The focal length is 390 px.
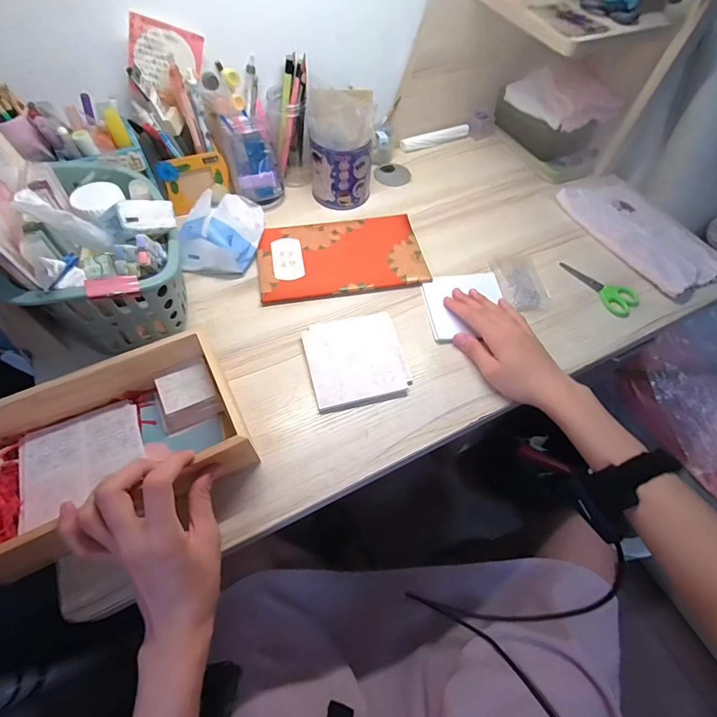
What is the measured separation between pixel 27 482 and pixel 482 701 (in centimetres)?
54.9

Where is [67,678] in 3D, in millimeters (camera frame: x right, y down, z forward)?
(-415, 456, 553)

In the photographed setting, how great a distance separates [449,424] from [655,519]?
0.183 m

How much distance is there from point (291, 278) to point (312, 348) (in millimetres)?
110

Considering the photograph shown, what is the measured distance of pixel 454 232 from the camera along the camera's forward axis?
0.564m

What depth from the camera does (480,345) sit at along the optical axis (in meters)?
0.441

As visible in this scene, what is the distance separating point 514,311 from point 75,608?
0.527 metres

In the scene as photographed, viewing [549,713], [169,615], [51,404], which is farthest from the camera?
[549,713]

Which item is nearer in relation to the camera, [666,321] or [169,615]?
[169,615]

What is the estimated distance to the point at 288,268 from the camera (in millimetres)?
505

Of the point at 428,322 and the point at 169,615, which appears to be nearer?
the point at 169,615

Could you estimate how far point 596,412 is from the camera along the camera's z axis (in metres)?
0.372

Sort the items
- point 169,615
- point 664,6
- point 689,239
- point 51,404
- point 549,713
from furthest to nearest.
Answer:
point 689,239 > point 664,6 > point 549,713 > point 51,404 > point 169,615

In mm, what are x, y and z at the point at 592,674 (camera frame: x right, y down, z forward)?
(278, 376, 461)

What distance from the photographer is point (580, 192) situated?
63.2 cm

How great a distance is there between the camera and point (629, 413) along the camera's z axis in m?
0.827

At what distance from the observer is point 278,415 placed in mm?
411

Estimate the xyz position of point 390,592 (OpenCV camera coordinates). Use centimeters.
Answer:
(5.3, 37.9, 63.0)

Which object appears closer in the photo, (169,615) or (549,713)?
(169,615)

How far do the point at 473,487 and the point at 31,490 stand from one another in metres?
0.993

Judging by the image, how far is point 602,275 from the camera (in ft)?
1.788

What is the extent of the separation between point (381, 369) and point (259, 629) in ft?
1.236

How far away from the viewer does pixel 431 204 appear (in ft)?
2.055
